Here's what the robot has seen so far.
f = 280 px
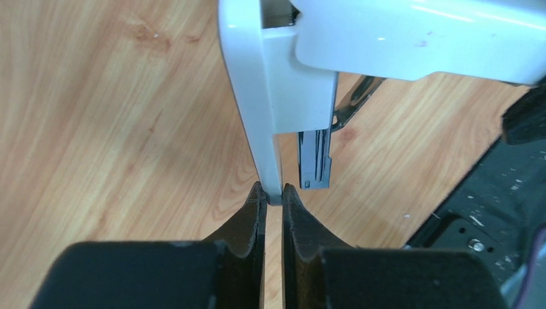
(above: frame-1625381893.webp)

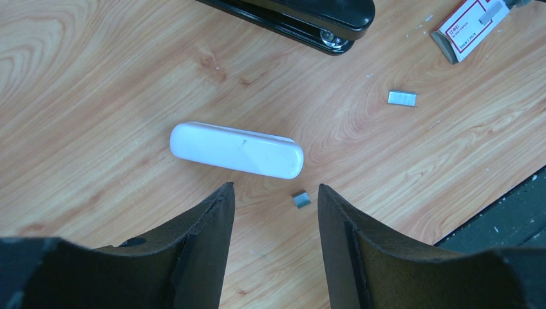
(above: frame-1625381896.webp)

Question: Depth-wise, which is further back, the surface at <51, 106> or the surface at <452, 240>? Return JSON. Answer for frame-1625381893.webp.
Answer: {"answer": "surface at <452, 240>"}

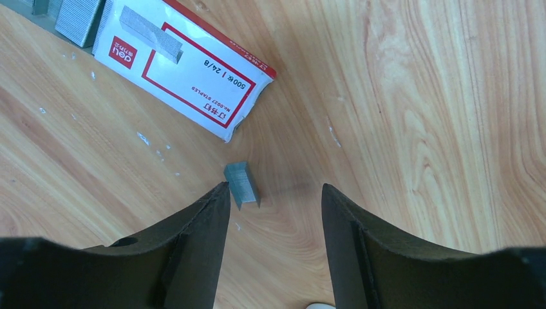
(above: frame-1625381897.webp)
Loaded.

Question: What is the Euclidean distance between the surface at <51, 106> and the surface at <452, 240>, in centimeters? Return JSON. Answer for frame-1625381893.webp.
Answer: {"answer_cm": 36}

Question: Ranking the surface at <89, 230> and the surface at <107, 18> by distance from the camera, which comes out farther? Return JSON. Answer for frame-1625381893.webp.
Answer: {"answer": "surface at <89, 230>"}

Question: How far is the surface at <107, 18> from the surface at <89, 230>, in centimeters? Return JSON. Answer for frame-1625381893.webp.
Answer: {"answer_cm": 17}

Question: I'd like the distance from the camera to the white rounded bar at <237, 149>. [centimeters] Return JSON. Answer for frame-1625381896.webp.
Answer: {"answer_cm": 21}

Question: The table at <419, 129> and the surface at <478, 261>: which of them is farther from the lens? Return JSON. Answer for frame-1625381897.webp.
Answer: {"answer": "table at <419, 129>"}

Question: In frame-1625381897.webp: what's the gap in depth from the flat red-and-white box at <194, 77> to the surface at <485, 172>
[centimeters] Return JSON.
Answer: {"answer_cm": 3}

